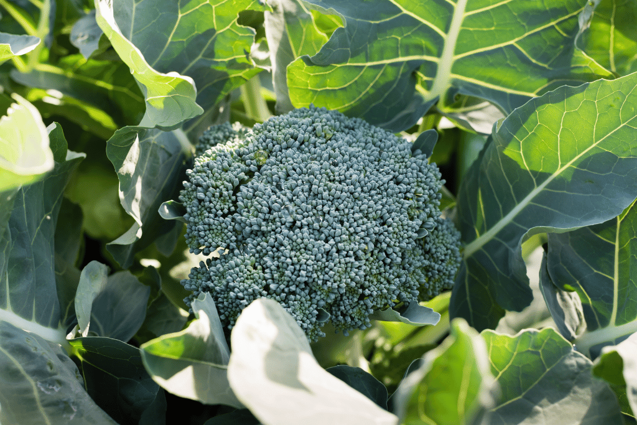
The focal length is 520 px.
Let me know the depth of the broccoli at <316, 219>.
10.5 inches
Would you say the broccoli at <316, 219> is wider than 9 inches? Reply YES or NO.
NO
